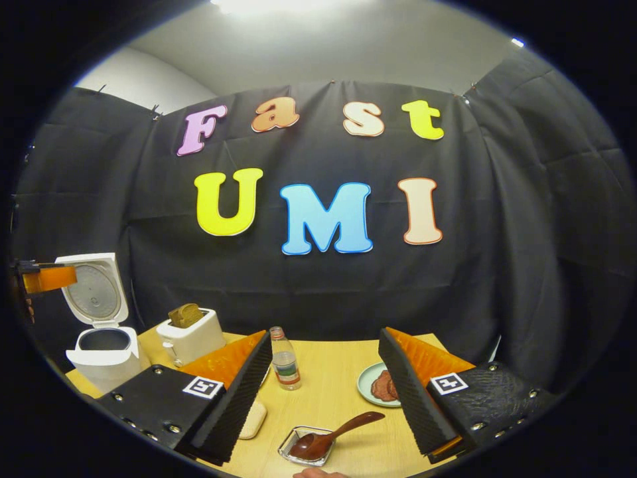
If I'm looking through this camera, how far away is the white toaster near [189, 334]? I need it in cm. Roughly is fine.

Its depth is about 44 centimeters.

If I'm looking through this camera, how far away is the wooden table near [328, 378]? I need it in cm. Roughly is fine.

Its depth is about 45 centimeters.

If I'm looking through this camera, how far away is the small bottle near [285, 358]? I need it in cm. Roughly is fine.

Its depth is about 39 centimeters.

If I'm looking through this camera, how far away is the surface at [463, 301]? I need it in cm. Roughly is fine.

Its depth is about 72 centimeters.

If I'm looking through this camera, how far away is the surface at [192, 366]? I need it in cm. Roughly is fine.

Its depth is about 8 centimeters.

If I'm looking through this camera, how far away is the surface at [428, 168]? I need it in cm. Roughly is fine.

Its depth is about 78 centimeters.

